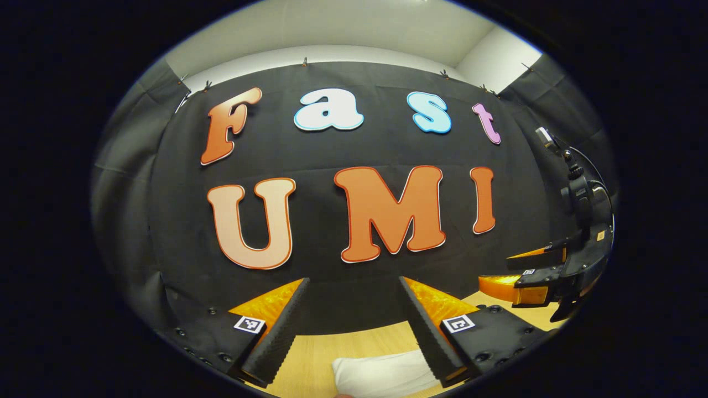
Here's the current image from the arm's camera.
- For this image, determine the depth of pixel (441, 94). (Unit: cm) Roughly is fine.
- approx. 63 cm
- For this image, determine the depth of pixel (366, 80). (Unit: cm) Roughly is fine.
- approx. 58 cm
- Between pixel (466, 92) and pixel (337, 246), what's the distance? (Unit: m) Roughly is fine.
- approx. 1.15 m
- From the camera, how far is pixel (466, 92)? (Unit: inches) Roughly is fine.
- approx. 27 in
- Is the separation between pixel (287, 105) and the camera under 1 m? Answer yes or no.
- yes
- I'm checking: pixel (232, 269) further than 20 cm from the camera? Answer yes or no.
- yes
